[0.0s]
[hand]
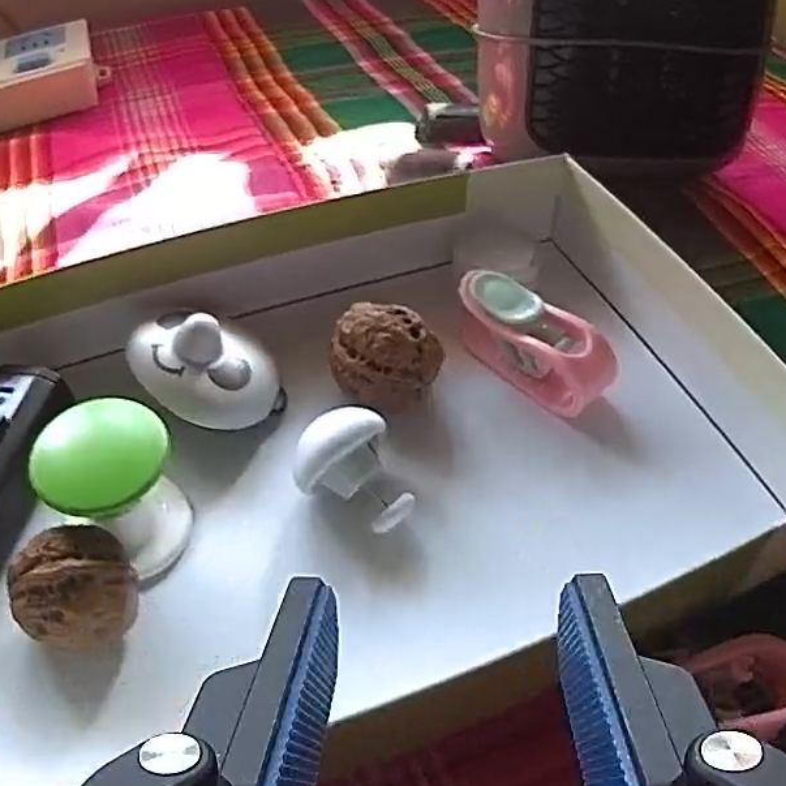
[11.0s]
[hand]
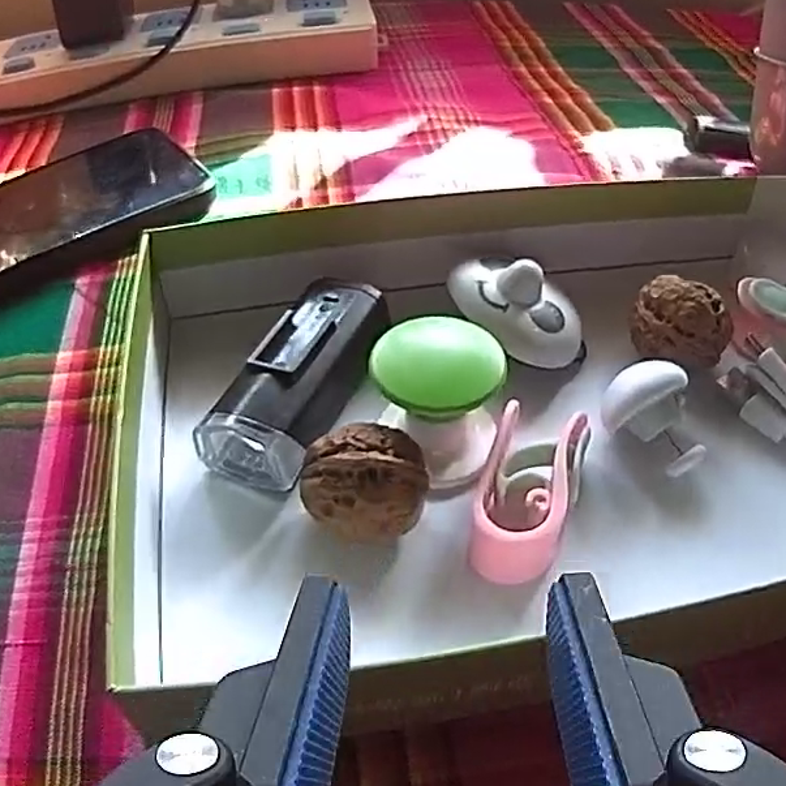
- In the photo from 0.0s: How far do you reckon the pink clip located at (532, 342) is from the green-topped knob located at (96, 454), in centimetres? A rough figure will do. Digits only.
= 12
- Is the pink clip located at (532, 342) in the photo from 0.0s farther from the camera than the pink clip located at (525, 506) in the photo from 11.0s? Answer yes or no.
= yes
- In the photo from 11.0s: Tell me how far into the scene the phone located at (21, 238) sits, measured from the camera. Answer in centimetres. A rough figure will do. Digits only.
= 27
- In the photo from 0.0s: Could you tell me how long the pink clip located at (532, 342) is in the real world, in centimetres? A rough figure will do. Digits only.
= 5
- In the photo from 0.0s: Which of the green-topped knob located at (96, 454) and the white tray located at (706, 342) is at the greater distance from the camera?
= white tray
